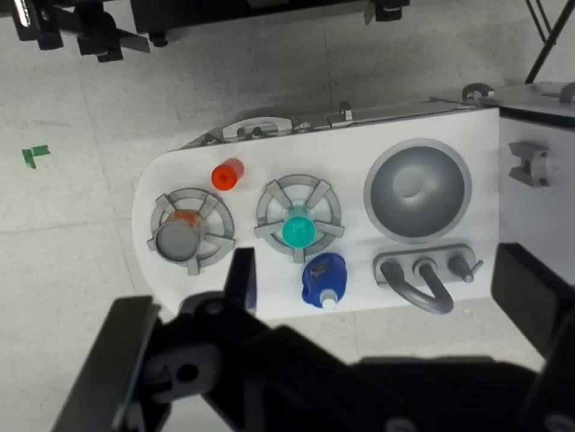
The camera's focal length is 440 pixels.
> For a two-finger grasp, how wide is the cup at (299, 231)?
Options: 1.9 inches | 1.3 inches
1.9 inches
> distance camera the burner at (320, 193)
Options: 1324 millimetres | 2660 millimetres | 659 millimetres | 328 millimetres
659 millimetres
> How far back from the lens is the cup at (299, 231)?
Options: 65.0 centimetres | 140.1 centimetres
65.0 centimetres
